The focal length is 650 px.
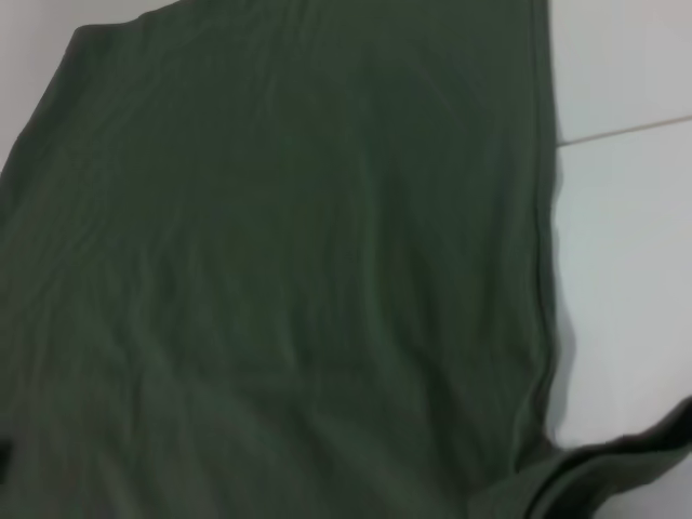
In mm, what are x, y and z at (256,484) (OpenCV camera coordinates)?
(-50, 116, 343)

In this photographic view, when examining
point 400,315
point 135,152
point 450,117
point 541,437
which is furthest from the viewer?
point 135,152

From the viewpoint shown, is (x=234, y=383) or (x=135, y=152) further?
(x=135, y=152)

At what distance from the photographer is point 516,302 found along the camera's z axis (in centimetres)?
32.1

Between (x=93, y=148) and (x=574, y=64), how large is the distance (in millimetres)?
416

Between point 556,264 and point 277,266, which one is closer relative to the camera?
point 556,264

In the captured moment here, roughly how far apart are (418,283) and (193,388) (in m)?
0.153

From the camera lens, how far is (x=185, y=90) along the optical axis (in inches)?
22.12

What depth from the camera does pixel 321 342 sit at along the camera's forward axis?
0.367 meters

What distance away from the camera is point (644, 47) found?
1.179ft

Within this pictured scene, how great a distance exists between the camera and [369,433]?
12.76 inches

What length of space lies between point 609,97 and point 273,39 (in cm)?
28.6

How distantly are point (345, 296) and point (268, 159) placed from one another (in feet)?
0.468

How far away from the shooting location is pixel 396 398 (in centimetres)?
32.6

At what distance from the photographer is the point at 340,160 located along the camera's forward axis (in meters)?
0.431

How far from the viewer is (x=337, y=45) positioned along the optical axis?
489mm

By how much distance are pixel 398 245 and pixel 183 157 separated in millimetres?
227

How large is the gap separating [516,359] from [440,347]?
0.039m

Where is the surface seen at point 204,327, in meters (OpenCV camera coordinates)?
(-0.094, 0.041, 0.416)

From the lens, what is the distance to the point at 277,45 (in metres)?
0.527

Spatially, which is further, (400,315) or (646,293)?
(400,315)

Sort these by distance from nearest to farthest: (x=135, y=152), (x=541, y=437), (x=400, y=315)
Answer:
(x=541, y=437) < (x=400, y=315) < (x=135, y=152)

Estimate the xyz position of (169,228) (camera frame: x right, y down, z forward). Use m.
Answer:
(-0.135, -0.025, 0.483)
